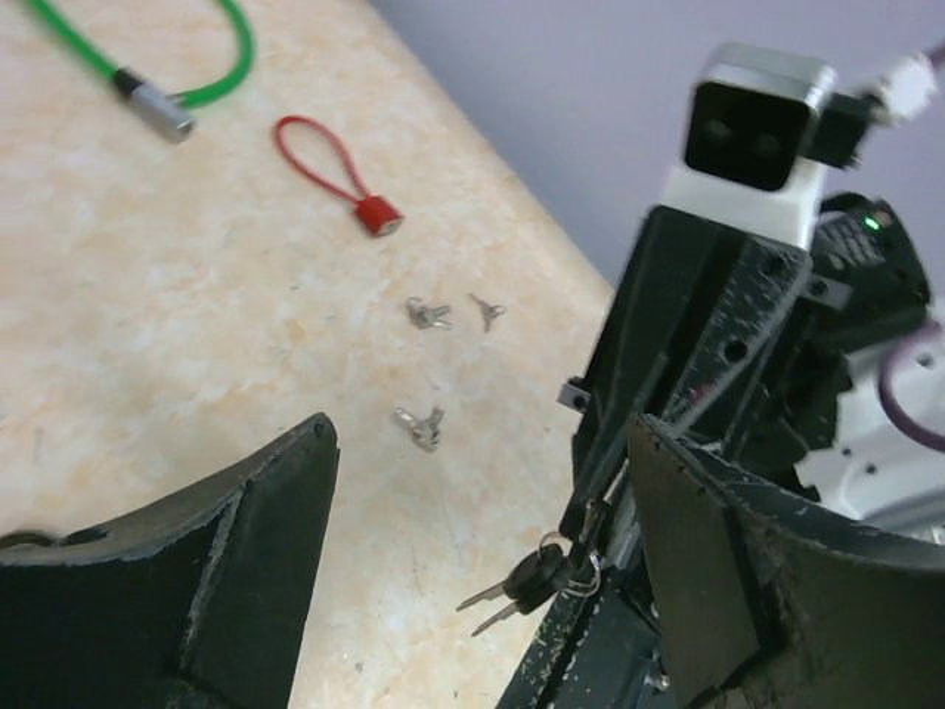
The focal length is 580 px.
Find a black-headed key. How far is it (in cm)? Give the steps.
Location: (542, 572)
Endpoints: (507, 578), (531, 611)
Apparent size = sqrt((531 - 507)^2 + (611 - 578)^2) = 41 px
Physical size: about 1.3 cm
Depth = focal length * physical size / apparent size = 580 * 1.3 / 41 = 18.4 cm
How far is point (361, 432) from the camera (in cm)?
40.5
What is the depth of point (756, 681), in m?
0.079
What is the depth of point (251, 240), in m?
0.432
